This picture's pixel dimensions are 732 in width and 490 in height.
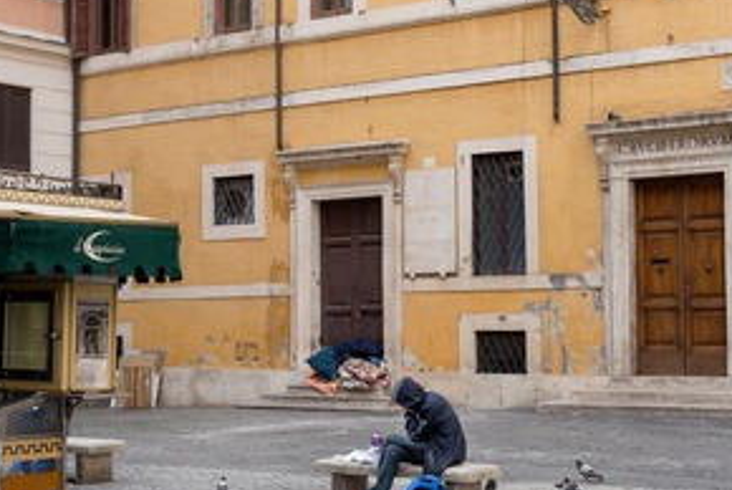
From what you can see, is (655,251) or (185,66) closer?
(655,251)

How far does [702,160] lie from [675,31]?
171cm

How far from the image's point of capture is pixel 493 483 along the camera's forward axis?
39.4 ft

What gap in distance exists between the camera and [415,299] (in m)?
21.9

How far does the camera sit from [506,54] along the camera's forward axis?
21279 mm

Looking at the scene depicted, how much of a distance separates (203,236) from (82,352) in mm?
13757

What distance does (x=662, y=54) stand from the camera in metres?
19.9

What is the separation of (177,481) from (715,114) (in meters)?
8.97

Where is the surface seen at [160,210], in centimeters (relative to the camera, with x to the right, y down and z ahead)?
(-336, -56, 2509)

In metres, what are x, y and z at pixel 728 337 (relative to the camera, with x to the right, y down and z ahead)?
(4.46, 1.14, 19.20)

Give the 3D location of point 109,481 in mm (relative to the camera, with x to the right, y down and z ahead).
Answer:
(-2304, 2122, 13774)

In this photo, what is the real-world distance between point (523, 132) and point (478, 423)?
4261 millimetres

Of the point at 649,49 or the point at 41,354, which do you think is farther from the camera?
the point at 649,49

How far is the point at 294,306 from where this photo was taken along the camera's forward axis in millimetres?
23187

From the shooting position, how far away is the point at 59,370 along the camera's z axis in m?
10.7

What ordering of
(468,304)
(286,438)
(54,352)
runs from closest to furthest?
(54,352)
(286,438)
(468,304)

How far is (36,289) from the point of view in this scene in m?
10.9

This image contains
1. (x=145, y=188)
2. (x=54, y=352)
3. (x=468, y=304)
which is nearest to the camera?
(x=54, y=352)

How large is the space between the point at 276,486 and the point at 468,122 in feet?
30.8

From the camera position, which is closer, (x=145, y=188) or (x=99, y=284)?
(x=99, y=284)

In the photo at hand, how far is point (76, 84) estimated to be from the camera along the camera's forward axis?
26.2m

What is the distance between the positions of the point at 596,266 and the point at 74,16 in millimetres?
10537

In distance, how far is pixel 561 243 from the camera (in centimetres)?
2062
